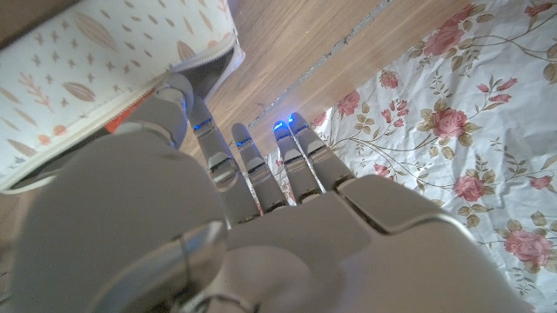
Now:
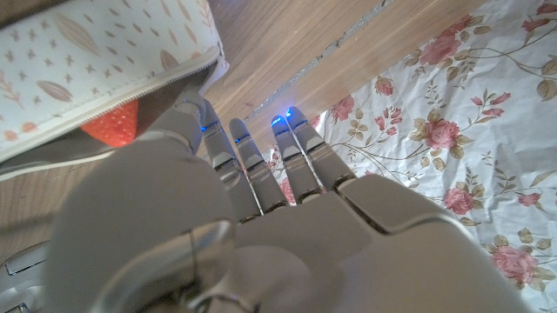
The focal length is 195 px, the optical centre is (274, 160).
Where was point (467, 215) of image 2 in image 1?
[479, 201]
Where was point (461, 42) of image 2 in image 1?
[465, 31]
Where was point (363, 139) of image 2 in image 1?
[370, 133]
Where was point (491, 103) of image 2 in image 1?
[498, 89]
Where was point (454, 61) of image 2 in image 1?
[458, 50]
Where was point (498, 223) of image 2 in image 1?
[510, 207]
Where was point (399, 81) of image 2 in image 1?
[404, 73]
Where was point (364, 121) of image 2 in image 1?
[370, 115]
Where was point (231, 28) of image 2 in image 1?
[250, 32]
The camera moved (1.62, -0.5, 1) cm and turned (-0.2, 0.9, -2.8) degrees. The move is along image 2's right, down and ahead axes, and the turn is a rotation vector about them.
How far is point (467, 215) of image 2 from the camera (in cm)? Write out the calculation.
Same point in image 1: (479, 201)
Lens distortion: small
With the camera's turn undone = (479, 201) rotated by (0.2, -0.9, 2.8) degrees = (470, 209)
Shift in y = 209 - 215 = -6 px, too small to triangulate
Estimated depth: about 37.7 cm
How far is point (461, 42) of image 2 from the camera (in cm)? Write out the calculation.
Same point in image 1: (465, 31)
Lens distortion: small, but non-square pixels can throw off triangulation
Estimated depth: about 36.9 cm
